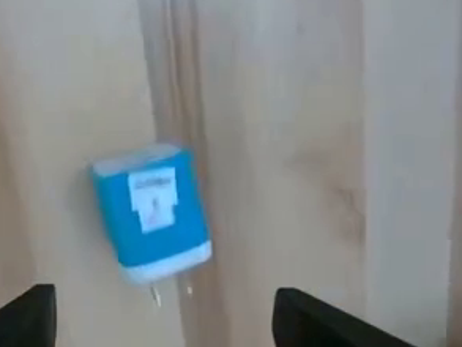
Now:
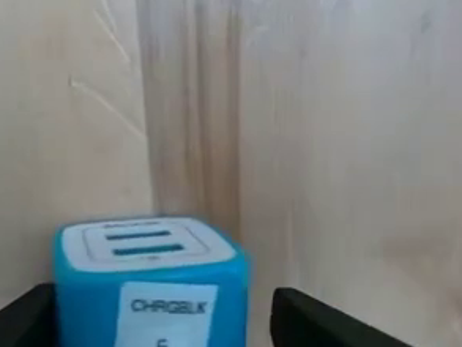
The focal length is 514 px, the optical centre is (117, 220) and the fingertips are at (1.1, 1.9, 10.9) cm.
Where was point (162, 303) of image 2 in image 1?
[149, 181]
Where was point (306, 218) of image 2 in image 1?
[244, 146]
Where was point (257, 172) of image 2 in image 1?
[214, 119]
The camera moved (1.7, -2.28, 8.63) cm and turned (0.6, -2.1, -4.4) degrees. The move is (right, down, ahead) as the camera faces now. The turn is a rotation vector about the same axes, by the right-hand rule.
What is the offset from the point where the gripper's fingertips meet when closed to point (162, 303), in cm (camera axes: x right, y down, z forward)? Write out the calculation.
Match in image 1: (149, 181)
Lens distortion: small
With the camera's turn undone = (149, 181) rotated by (-0.6, 2.1, 4.4) degrees = (171, 190)
Parallax in y = 190 - 303 = -113 px
Pixels from centre = 190 - 220 = -30 px
Depth = (focal length × move down - pixels from centre × move ahead) / parallax = (514 × (-2.28) - (-30) × 8.63) / (-113) = (-1171.92 - (-258.9)) / (-113) = -913.02 / (-113) = 8.1 cm
Right of the camera = (x - centre x) × depth / focal length = (162 - 117) × 8.1 / 514 = 0.7 cm
Down from the camera = (y - centre y) × depth / focal length = (303 - 220) × 8.1 / 514 = 1.3 cm
From the fingertips = (right, down, depth) - fingertips = (0.7, 1.3, 8.1) - (1.1, 1.9, 10.9) = (-0.4, -0.6, -2.8) cm
Between the fingers? maybe
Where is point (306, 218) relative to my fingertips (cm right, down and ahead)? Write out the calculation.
Match in image 1: (244, 146)
Lens distortion: small
With the camera's turn undone = (244, 146) rotated by (-0.6, 2.1, 4.4) degrees = (269, 162)
Parallax in y = 162 - 218 = -56 px
Pixels from centre = 162 - 220 = -58 px
Depth = (focal length × move down - pixels from centre × move ahead) / parallax = (514 × (-2.28) - (-58) × 8.63) / (-56) = (-1171.92 - (-500.54)) / (-56) = -671.38 / (-56) = 12.0 cm
Right of the camera = (x - centre x) × depth / focal length = (306 - 117) × 12.0 / 514 = 4.4 cm
Down from the camera = (y - centre y) × depth / focal length = (218 - 220) × 12.0 / 514 = 0.0 cm
From the fingertips = (right, down, depth) - fingertips = (4.4, 0.0, 12.0) - (1.1, 1.9, 10.9) = (3.3, -1.9, 1.1) cm
Between the fingers? no
